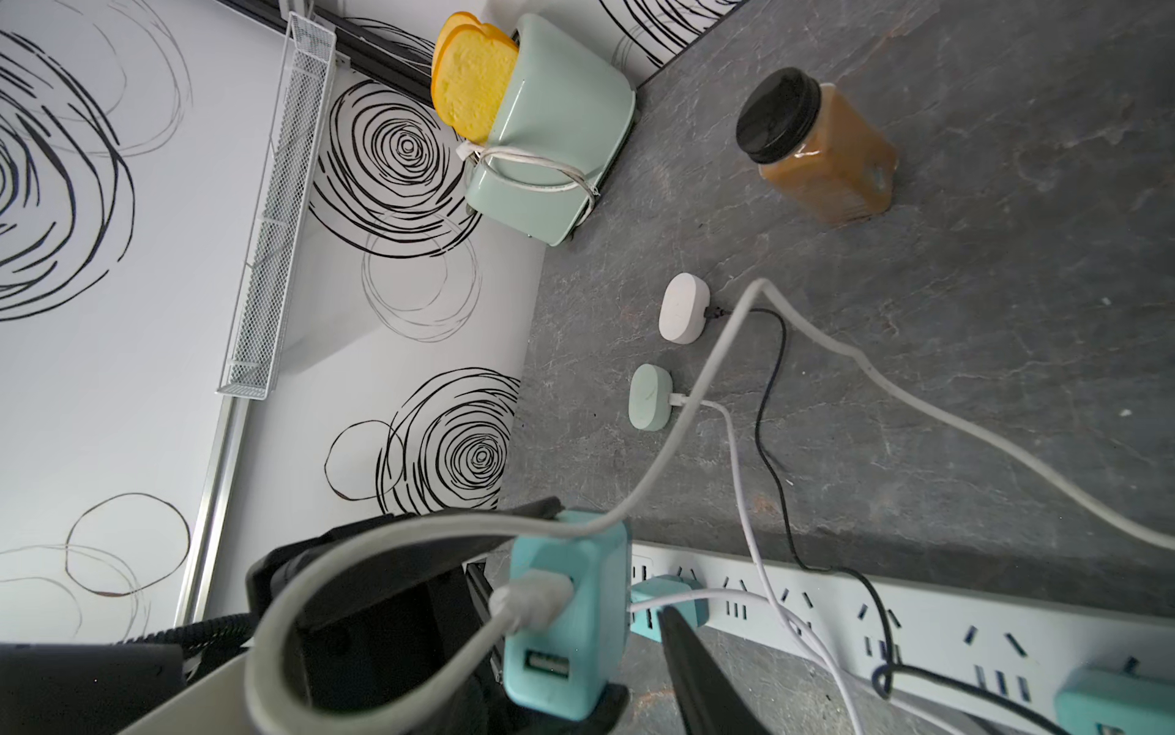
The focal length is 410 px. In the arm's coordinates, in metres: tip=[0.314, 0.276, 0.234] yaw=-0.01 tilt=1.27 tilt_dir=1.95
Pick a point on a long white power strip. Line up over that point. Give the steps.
Long white power strip: pixel (954, 610)
Spot straight below the gripper: (902, 641)
Gap right in the picture ≈ 0.025 m
Gap up in the picture ≈ 0.010 m
Picture right, in the arm's axes = (cos(yaw), sin(yaw)) = (cos(-0.01), sin(-0.01)) = (1.000, -0.010)
Picture up, in the arm's axes = (-sin(yaw), cos(yaw)) = (0.010, 1.000)
Move = gap right · picture right + gap up · picture up = 0.025 · (1.000, -0.010) + 0.010 · (0.010, 1.000) = (0.025, 0.010) m
New position = tip + move = (0.314, 0.276) + (0.025, 0.010) = (0.339, 0.286) m
Length of the move = √(0.025² + 0.010²) = 0.027 m
Already lined up (within 0.02 m)? 0.027 ≥ 0.02, so no
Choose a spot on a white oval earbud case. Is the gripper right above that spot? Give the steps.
White oval earbud case: pixel (684, 310)
Spot straight below the gripper: (902, 641)
Gap right in the picture ≈ -0.084 m
Gap up in the picture ≈ 0.251 m
Picture right, in the arm's axes = (cos(yaw), sin(yaw)) = (cos(-0.01), sin(-0.01)) = (1.000, -0.010)
Picture up, in the arm's axes = (-sin(yaw), cos(yaw)) = (0.010, 1.000)
Move = gap right · picture right + gap up · picture up = -0.084 · (1.000, -0.010) + 0.251 · (0.010, 1.000) = (-0.081, 0.252) m
New position = tip + move = (0.314, 0.276) + (-0.081, 0.252) = (0.233, 0.528) m
Length of the move = √((-0.081)² + 0.252²) = 0.265 m
Lined up (within 0.02 m)? 0.265 ≥ 0.02, so no
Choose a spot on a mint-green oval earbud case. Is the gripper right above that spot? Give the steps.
Mint-green oval earbud case: pixel (651, 397)
Spot straight below the gripper: (902, 641)
Gap right in the picture ≈ -0.142 m
Gap up in the picture ≈ 0.193 m
Picture right, in the arm's axes = (cos(yaw), sin(yaw)) = (cos(-0.01), sin(-0.01)) = (1.000, -0.010)
Picture up, in the arm's axes = (-sin(yaw), cos(yaw)) = (0.010, 1.000)
Move = gap right · picture right + gap up · picture up = -0.142 · (1.000, -0.010) + 0.193 · (0.010, 1.000) = (-0.140, 0.194) m
New position = tip + move = (0.314, 0.276) + (-0.140, 0.194) = (0.174, 0.470) m
Length of the move = √((-0.140)² + 0.194²) = 0.239 m
Lined up (within 0.02 m)? 0.239 ≥ 0.02, so no
